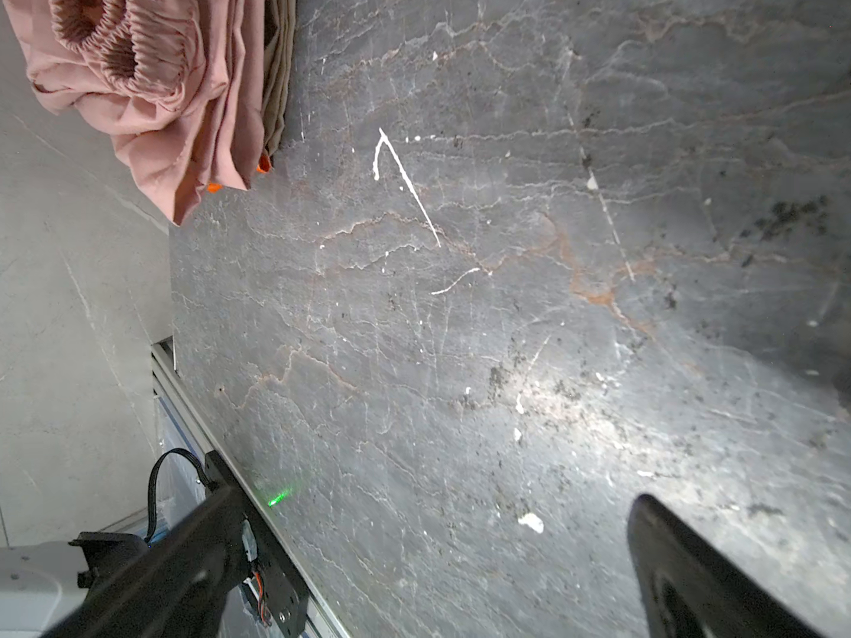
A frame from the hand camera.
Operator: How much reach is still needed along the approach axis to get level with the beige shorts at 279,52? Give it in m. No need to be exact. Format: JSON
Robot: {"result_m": 0.23}
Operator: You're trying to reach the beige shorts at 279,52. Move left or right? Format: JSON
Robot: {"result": "left"}
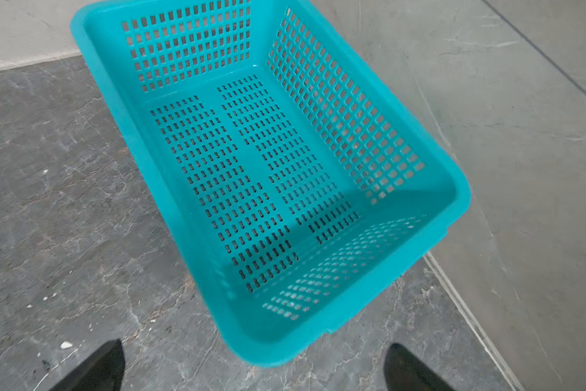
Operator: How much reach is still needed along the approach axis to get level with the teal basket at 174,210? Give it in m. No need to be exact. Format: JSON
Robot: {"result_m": 0.11}
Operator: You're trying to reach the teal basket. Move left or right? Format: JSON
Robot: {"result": "left"}
